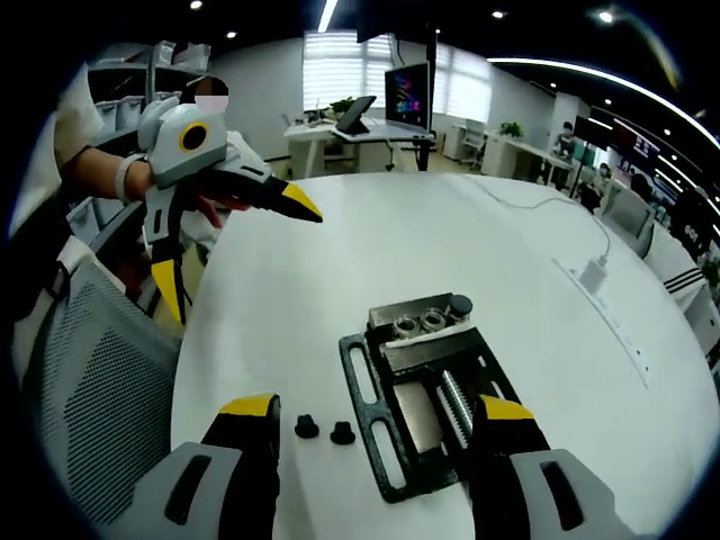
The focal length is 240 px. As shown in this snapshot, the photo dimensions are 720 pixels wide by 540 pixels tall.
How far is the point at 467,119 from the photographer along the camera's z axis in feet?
10.139

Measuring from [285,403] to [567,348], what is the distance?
12.03 inches

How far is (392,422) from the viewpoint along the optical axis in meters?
0.157

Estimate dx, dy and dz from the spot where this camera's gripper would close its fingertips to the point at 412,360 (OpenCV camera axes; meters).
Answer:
(0.025, -0.009, 0.034)

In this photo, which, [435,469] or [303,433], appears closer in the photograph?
[435,469]

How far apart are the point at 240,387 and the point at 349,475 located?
0.394ft

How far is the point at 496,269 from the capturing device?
12.07 inches

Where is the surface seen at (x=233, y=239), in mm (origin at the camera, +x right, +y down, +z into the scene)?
(-236, -80, 358)

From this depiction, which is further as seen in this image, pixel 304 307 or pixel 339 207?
pixel 339 207

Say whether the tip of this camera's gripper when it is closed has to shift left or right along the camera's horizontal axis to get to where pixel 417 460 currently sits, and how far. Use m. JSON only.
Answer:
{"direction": "right", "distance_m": 0.027}

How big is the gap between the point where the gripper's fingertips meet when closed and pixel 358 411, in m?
0.056

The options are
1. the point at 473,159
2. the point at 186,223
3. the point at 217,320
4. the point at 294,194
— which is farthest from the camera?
the point at 473,159

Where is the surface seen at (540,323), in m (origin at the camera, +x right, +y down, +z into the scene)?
(0.205, 0.046, 0.233)

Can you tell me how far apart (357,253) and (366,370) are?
173 mm

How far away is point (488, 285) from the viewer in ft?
0.925

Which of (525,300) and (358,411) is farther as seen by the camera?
(525,300)

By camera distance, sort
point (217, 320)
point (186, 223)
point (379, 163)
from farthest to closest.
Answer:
point (379, 163) → point (186, 223) → point (217, 320)

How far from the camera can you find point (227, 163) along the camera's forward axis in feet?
0.606

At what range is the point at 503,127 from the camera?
2895 millimetres

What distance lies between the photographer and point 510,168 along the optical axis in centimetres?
293.2

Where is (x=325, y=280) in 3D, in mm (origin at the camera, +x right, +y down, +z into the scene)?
(-54, -5, 282)

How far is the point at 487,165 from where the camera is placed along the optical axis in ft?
10.333

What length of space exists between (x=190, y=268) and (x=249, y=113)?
3161mm

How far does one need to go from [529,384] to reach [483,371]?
2.55 inches

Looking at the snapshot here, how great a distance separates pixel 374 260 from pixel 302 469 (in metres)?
0.253

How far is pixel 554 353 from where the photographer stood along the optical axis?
20.0 cm

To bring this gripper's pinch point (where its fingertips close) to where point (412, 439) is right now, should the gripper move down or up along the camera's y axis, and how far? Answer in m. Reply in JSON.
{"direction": "down", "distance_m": 0.040}
